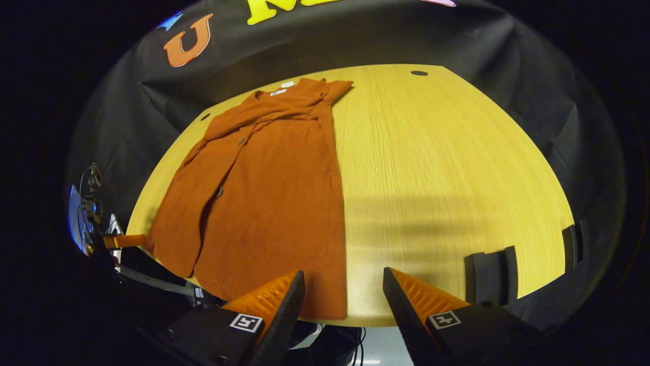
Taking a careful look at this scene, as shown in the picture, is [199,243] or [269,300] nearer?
[269,300]

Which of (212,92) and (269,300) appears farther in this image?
(212,92)

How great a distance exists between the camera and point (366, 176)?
0.725 feet

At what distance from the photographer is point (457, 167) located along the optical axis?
7.43 inches

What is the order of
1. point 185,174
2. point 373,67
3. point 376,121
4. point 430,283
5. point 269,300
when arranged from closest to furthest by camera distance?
point 269,300 → point 430,283 → point 376,121 → point 185,174 → point 373,67

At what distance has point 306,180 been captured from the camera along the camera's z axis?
240 millimetres

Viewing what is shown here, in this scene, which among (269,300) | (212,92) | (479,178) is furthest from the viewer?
(212,92)

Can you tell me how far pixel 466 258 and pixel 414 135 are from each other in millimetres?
200

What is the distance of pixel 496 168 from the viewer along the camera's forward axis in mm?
168

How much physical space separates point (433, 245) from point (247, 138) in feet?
1.243

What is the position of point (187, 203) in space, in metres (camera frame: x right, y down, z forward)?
(-0.261, 0.037, 0.280)

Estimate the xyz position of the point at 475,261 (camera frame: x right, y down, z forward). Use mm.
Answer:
(125, 74, 106)

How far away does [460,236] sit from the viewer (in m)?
0.140

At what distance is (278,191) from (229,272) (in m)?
0.131

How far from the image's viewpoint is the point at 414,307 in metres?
0.073

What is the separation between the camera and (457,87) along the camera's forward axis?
33.0cm

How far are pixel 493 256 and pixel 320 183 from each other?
0.700 ft

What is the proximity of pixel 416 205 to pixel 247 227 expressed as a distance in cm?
19.6

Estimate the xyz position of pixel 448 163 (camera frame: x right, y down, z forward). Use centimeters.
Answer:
(15.4, -3.1, 19.7)

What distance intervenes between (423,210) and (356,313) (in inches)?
5.20

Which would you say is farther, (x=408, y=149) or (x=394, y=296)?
(x=408, y=149)

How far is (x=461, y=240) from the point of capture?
0.447 ft

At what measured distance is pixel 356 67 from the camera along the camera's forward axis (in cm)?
55.4
